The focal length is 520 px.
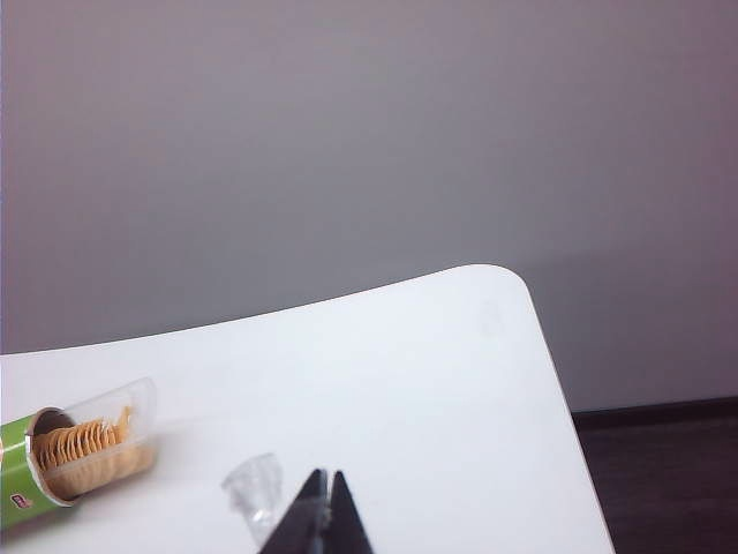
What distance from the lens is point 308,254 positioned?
0.88m

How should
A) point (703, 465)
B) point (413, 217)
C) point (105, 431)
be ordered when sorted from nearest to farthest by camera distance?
1. point (105, 431)
2. point (413, 217)
3. point (703, 465)

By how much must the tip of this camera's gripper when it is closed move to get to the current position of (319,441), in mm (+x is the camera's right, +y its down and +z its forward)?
(-30, 79, 271)

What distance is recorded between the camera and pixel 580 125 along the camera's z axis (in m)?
0.73

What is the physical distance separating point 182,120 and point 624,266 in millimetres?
724

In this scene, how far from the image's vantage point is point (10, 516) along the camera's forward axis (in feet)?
1.10

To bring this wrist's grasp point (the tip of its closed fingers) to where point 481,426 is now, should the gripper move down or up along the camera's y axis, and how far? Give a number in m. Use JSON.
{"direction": "down", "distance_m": 0.062}

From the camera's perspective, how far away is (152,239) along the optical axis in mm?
877

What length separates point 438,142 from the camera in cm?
75.7

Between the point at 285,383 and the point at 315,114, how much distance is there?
0.45m

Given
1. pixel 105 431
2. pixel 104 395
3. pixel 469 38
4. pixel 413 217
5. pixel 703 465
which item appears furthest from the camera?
pixel 703 465

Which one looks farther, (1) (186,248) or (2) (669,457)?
(2) (669,457)

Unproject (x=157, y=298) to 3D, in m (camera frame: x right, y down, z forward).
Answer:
(-0.395, 0.042, 0.952)

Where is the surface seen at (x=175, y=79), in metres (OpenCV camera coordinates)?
(-0.273, -0.268, 0.721)

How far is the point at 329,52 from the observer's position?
0.69m

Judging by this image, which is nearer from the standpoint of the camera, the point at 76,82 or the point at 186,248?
the point at 76,82

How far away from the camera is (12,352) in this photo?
1.05m

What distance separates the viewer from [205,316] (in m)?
0.97

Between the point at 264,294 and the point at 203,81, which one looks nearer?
the point at 203,81

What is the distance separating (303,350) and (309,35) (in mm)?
443

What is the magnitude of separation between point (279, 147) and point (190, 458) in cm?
50.6

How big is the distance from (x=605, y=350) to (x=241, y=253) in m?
0.68

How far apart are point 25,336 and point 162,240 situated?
1.310ft

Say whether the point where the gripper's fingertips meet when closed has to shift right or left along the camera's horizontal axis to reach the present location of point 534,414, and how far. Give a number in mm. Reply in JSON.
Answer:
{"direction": "right", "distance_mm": 112}

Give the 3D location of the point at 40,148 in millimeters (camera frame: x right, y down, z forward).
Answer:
(-502, -190, 789)

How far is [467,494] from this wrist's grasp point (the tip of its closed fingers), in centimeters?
24.1

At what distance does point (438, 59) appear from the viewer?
2.274 feet
